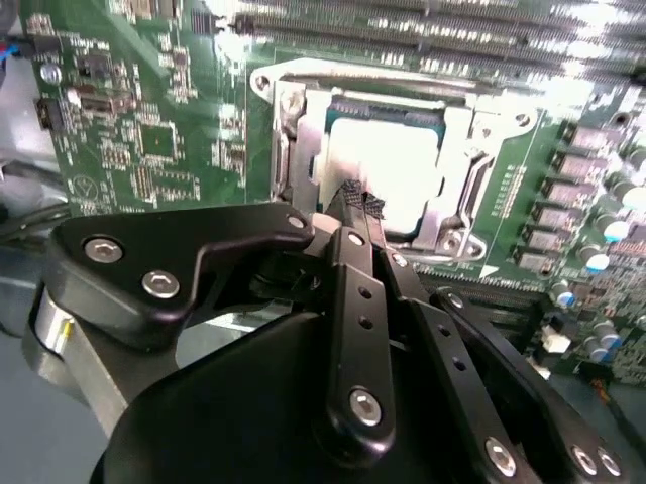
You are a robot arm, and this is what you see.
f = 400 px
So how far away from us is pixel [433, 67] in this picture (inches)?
5.3 inches.
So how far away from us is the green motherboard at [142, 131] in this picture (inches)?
6.6 inches.
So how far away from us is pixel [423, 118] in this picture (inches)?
5.6 inches.
